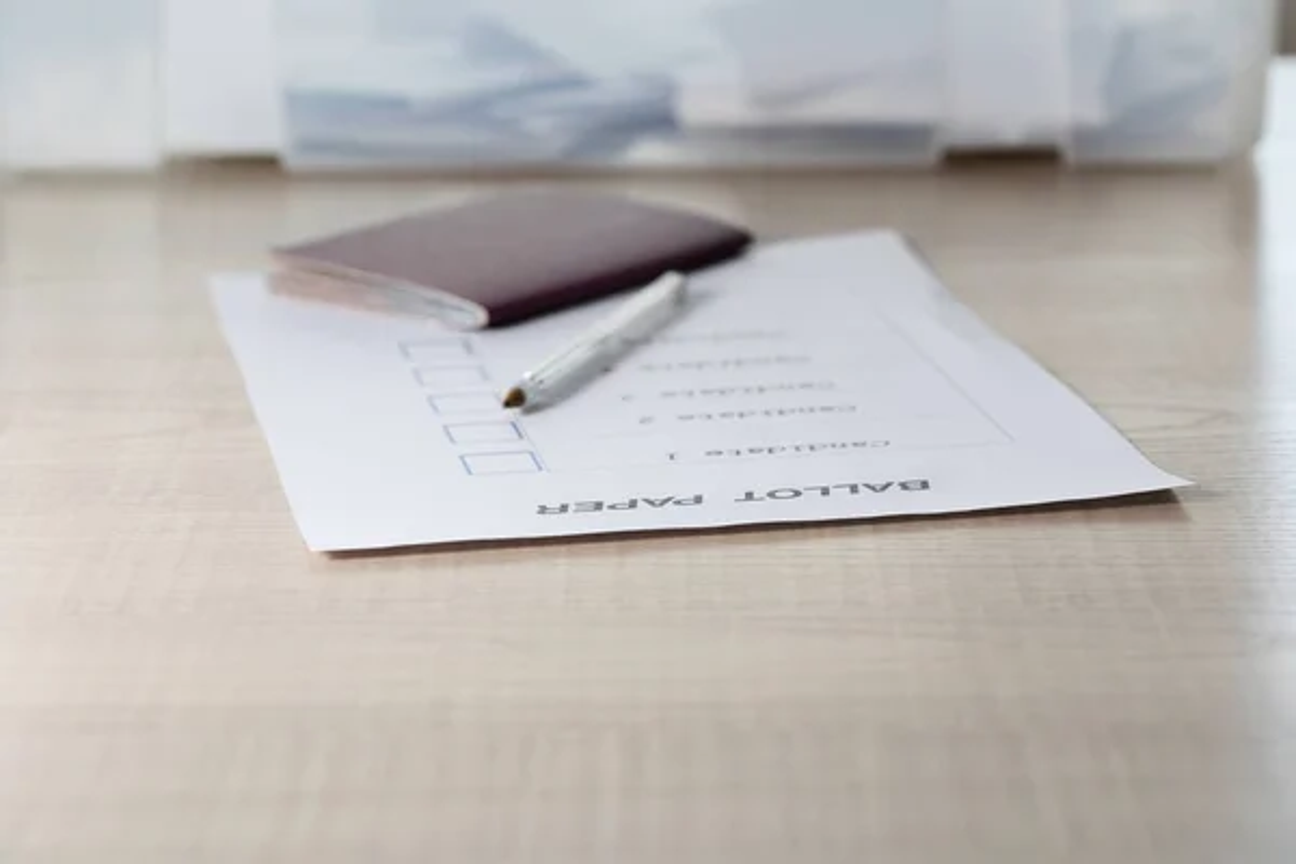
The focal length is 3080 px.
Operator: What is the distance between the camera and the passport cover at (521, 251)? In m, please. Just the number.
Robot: 0.904
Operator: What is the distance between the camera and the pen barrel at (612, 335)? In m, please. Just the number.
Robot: 0.836
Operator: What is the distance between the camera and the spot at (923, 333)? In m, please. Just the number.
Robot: 0.858
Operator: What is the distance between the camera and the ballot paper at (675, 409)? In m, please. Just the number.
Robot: 0.795
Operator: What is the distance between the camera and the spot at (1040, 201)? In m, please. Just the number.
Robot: 1.019
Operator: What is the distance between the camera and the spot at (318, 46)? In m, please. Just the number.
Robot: 1.050
